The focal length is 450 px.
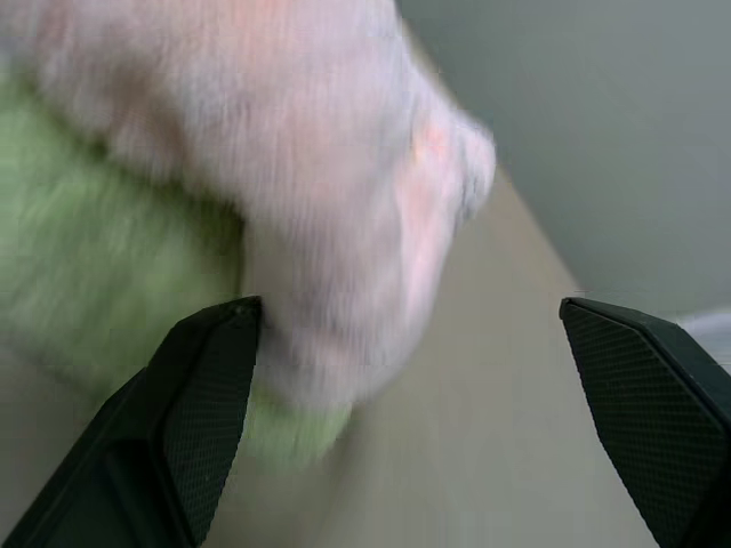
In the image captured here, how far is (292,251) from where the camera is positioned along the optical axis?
78 mm

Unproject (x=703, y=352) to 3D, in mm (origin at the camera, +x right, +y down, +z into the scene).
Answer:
(54, 12, 72)

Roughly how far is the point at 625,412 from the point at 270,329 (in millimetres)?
68

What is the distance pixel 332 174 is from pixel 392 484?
185mm

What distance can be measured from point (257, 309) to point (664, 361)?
0.229 ft

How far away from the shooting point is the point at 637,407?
7.6 cm

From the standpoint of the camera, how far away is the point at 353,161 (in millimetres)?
72

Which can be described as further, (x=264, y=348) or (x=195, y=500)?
(x=264, y=348)

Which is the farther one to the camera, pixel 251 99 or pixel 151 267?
pixel 151 267

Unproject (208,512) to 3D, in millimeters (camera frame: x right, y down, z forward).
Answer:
(-26, 39, 73)

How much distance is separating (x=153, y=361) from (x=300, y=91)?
47mm

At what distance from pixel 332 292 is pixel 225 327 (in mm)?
20

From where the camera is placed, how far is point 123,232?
94 mm

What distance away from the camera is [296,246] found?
0.252 ft

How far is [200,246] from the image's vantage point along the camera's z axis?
0.105 meters

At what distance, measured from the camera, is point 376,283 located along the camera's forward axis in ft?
0.288

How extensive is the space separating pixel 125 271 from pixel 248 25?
0.058m

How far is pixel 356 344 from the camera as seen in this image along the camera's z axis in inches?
3.65

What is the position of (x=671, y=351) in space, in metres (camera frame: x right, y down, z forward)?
(0.048, 0.012, 0.071)

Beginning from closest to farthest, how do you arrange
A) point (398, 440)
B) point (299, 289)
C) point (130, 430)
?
point (130, 430) < point (299, 289) < point (398, 440)

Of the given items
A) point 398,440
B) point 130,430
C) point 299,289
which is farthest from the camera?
point 398,440

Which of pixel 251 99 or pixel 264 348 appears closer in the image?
pixel 251 99

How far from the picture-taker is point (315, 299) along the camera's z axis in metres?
0.084
